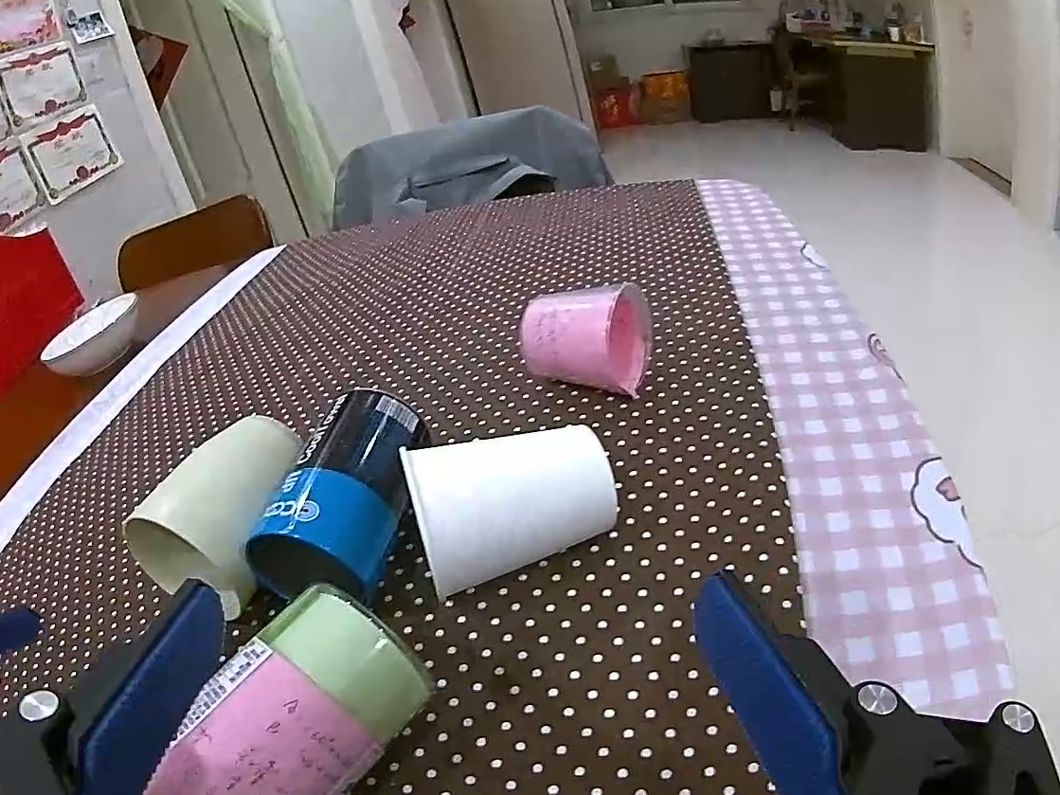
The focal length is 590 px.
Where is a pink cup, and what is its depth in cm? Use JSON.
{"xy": [590, 336], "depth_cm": 33.1}
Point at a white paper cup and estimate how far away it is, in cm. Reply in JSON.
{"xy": [495, 503], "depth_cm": 23.9}
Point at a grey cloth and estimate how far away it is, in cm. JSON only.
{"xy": [528, 149], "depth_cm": 92.0}
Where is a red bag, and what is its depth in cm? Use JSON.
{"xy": [1, 294], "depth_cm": 80.5}
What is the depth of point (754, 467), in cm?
27.4
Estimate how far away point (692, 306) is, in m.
0.419
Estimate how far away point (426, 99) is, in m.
2.484
